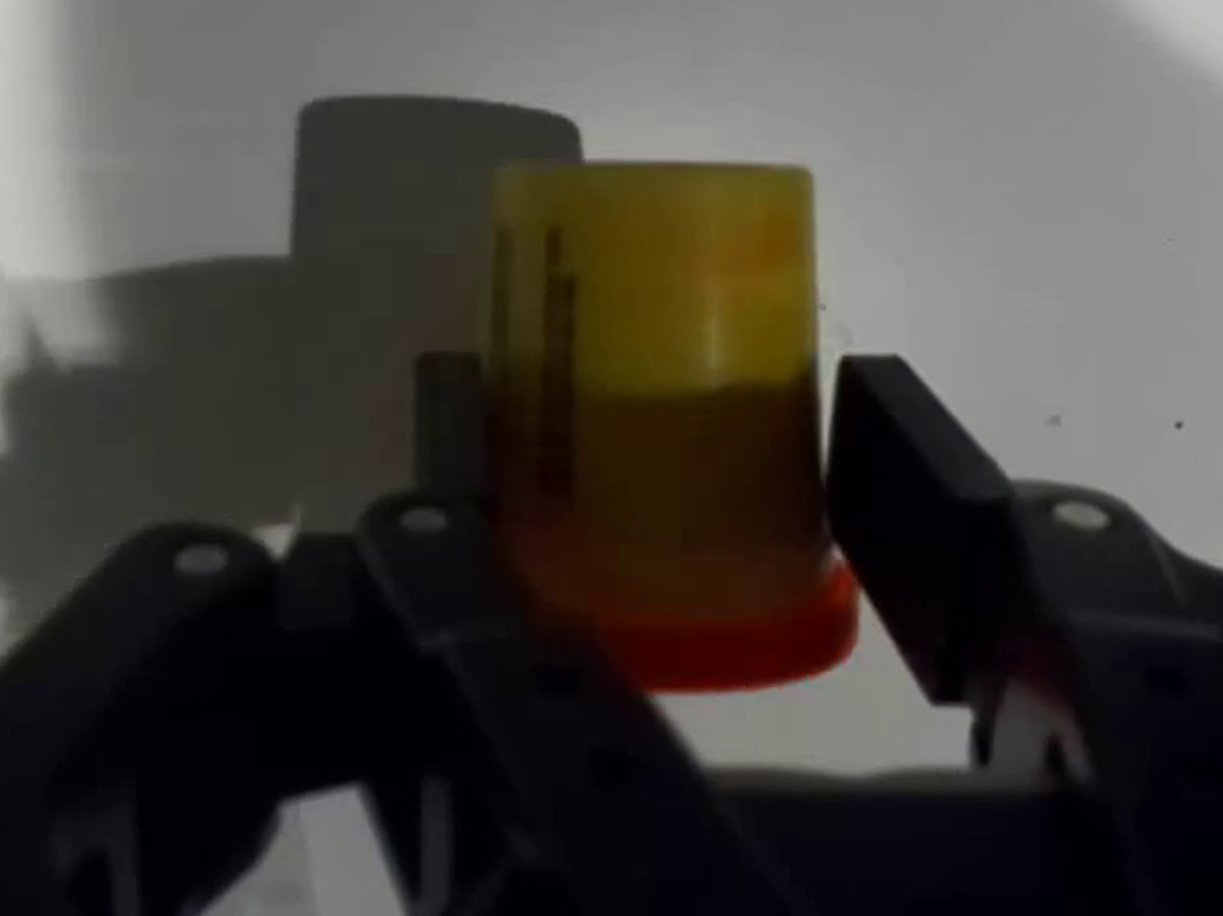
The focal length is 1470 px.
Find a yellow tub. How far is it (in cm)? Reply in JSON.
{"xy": [654, 297], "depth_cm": 16.0}
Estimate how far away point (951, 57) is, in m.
0.23
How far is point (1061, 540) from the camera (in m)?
0.12
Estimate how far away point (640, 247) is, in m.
0.16
